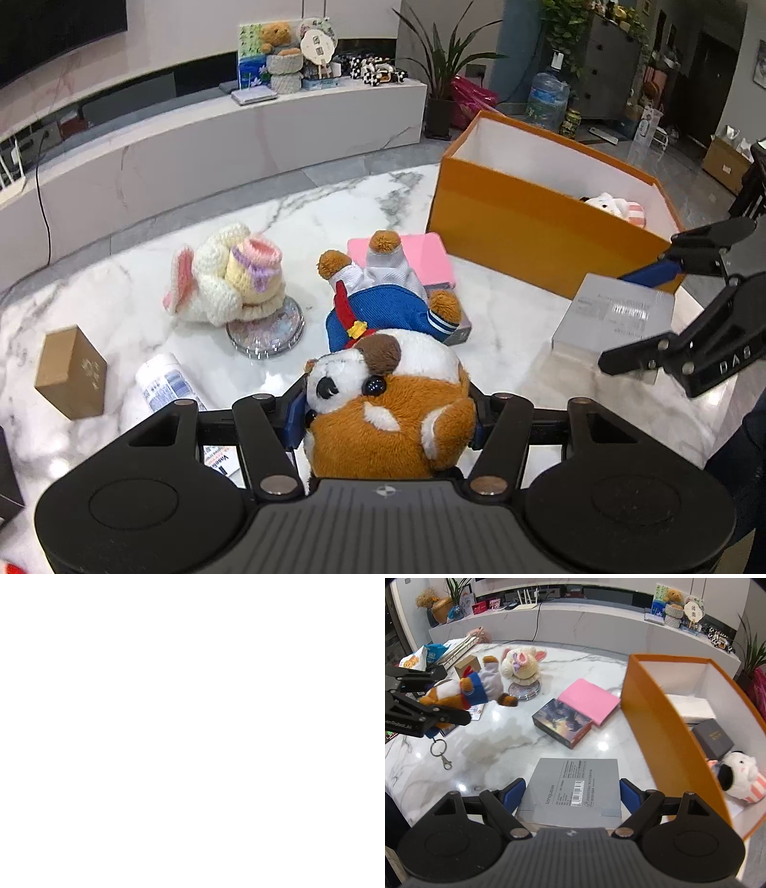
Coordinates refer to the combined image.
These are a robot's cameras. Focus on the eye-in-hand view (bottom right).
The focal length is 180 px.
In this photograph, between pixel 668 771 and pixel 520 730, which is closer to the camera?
pixel 668 771

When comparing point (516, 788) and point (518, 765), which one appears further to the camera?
point (518, 765)

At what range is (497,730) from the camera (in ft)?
1.026

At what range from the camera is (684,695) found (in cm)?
34.7

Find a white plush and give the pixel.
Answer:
(739, 776)

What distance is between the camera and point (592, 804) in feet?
0.358

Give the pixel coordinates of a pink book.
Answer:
[589,701]

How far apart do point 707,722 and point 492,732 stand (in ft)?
1.370

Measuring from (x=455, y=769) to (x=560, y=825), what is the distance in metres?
0.266

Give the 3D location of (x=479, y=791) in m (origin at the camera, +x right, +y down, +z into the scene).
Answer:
(-0.156, 0.083, 0.252)

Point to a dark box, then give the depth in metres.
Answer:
(712,737), 0.247 metres

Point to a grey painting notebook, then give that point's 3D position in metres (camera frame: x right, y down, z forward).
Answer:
(575, 785), at (0.001, 0.032, 0.121)

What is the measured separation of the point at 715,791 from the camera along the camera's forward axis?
0.126m

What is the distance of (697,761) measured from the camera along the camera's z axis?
151 mm

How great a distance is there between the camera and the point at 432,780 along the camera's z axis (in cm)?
24.5

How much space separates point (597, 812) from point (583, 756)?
18.6 cm

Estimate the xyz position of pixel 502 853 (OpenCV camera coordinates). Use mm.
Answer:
(-23, 37, 45)

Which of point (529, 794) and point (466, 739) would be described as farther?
point (466, 739)

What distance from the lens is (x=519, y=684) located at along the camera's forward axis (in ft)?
1.041

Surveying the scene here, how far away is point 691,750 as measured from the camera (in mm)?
158

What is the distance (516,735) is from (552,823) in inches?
9.36

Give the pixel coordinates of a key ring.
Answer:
(439, 748)

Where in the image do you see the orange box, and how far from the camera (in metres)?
[666,720], 0.195 metres
